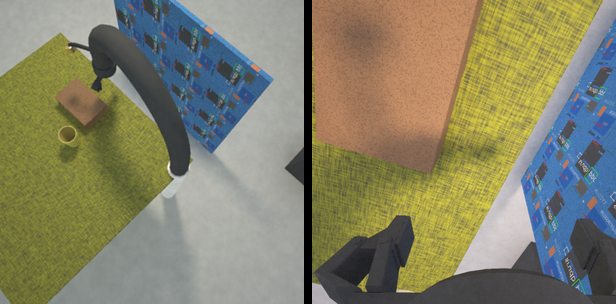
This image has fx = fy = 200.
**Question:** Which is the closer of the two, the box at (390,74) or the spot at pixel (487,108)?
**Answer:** box at (390,74)

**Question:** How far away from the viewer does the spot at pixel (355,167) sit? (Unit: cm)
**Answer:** 31.2

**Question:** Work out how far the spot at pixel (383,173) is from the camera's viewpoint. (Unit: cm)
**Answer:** 31.2

